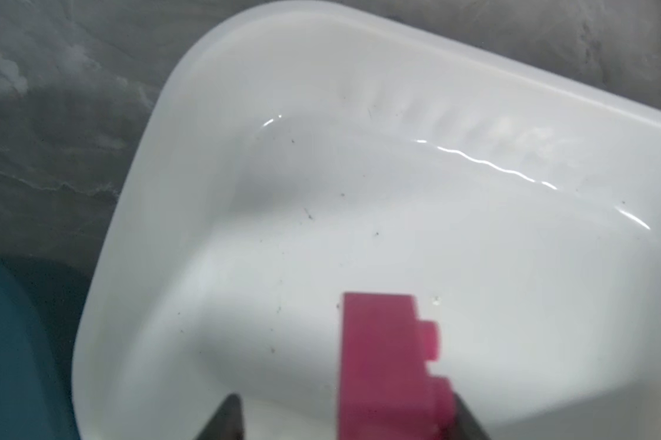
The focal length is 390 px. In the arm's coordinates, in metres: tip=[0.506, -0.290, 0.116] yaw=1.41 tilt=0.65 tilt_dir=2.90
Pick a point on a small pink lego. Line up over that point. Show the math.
Small pink lego: at (396, 404)
Spot straight below the gripper: (350, 413)
Gap right in the picture: about 0.007 m
Gap up in the picture: about 0.009 m
Picture right, in the arm's axes = (cos(yaw), sin(yaw)) = (cos(1.41), sin(1.41)) = (0.160, 0.987)
Picture up, in the arm's axes = (-sin(yaw), cos(yaw)) = (-0.987, 0.160)
Move = gap right * picture right + gap up * picture up = 0.007 * (0.160, 0.987) + 0.009 * (-0.987, 0.160) = (-0.008, 0.008) m
Target = tip + move = (0.506, -0.290) + (-0.008, 0.008) = (0.498, -0.282) m
Length of the move = sqrt((-0.008)^2 + 0.008^2) = 0.011 m
Already lined up (within 0.02 m)? 0.011 < 0.02, so yes
